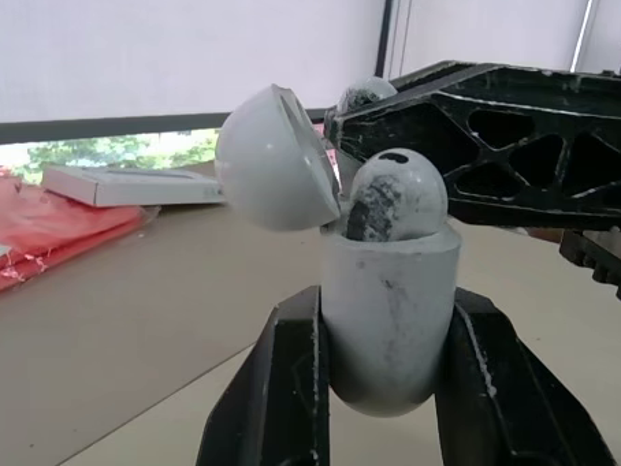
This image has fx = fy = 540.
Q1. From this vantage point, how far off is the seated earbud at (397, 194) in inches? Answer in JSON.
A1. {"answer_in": 2.8}

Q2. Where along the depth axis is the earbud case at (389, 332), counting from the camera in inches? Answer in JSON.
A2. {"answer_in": 2.8}

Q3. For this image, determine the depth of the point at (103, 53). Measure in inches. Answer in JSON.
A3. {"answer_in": 32.8}

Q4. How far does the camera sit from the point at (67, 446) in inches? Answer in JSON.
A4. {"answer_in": 9.0}

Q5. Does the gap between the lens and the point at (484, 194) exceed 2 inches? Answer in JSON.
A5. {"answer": true}

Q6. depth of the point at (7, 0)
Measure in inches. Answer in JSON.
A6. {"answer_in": 28.1}

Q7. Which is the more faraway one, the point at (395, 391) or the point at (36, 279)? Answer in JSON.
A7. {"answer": "point at (36, 279)"}

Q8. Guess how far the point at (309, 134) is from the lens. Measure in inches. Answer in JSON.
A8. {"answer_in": 3.0}

